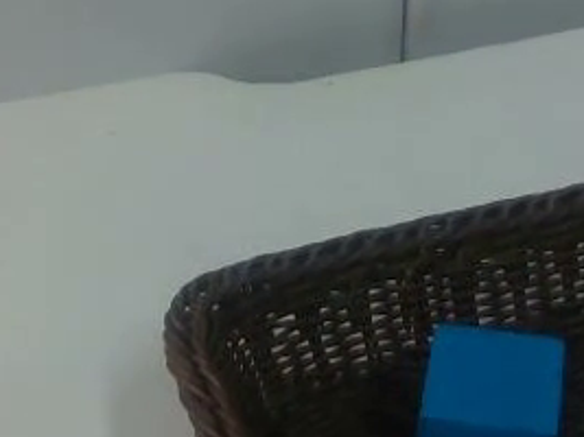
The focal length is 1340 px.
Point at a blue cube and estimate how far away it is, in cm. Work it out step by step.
Position in the image: (493, 394)
Edge pixels: (420, 412), (556, 431)
Size in pixels = sqrt((556 - 420)^2 + (431 - 412)^2) = 137 px
Actual size: about 4.8 cm
Depth = focal length * actual size / size in pixels = 1340 * 4.8 / 137 = 46.9 cm
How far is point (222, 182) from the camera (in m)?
0.678
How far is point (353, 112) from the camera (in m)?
0.720
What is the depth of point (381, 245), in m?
0.538
